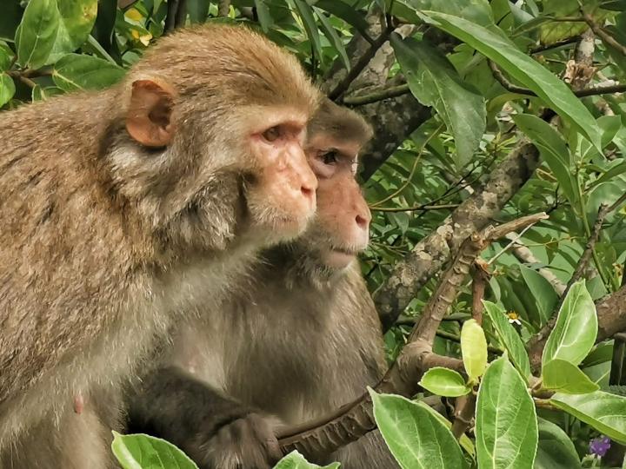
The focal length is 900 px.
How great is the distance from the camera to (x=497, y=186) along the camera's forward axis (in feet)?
9.02

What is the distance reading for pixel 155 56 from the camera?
200cm

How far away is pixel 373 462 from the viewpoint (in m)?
2.71

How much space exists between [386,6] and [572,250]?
2.12 m

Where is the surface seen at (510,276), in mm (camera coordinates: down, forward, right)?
(163, 3484, 767)

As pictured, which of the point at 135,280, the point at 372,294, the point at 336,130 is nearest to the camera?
the point at 135,280

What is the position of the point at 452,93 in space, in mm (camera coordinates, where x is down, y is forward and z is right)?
(-330, 2100, 326)

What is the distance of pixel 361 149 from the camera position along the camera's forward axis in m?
2.60

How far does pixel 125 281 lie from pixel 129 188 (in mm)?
198

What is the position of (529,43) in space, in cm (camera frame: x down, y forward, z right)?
(-57, 269, 65)

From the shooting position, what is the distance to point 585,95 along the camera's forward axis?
8.02 ft

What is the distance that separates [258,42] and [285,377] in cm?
113

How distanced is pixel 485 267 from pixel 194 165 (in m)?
0.73

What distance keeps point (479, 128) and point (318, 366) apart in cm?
101

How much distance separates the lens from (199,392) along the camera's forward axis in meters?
2.46

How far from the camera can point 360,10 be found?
3043 mm

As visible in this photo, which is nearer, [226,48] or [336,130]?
[226,48]

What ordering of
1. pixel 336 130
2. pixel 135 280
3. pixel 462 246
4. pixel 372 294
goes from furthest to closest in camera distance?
pixel 372 294
pixel 336 130
pixel 135 280
pixel 462 246

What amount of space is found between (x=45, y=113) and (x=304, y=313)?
1.00 m

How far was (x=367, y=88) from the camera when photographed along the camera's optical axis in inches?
121

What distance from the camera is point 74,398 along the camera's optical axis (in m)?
2.23

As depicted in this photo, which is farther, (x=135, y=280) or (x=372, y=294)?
(x=372, y=294)

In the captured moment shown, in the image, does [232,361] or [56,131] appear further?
[232,361]
